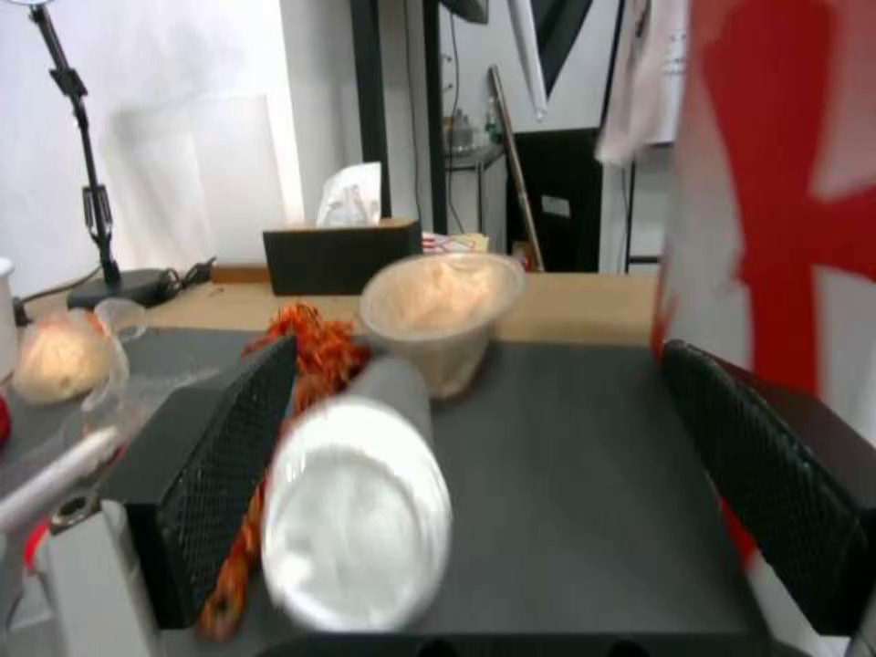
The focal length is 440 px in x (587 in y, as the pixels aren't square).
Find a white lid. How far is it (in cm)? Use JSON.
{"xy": [360, 511], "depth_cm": 19.4}
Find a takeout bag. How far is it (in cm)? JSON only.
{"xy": [794, 183], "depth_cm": 17.6}
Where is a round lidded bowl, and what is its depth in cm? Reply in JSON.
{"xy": [443, 306], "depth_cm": 48.6}
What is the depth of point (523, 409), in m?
0.39
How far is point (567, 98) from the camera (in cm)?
248.2
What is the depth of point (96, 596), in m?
0.06
